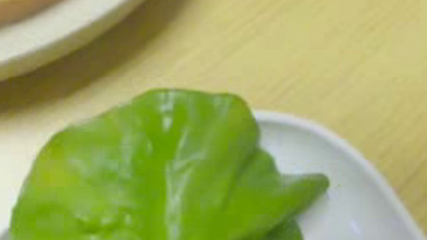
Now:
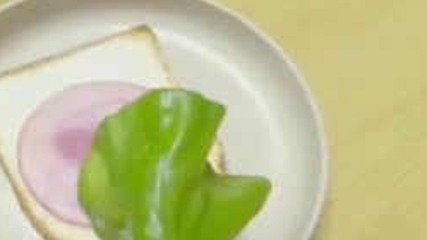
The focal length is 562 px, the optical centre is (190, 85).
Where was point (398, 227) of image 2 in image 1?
out of view
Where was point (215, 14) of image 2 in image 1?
out of view
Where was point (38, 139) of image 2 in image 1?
out of view
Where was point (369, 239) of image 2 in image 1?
out of view
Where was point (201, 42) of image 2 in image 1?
out of view
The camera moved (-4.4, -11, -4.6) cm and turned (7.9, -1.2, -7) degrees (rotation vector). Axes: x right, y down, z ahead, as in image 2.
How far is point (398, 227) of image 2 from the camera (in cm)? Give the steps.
Same point in image 1: out of view, so can't triangulate
Depth by eye: about 29.0 cm
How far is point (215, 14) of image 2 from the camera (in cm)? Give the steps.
Same point in image 1: out of view, so can't triangulate
Depth by eye: about 31.4 cm
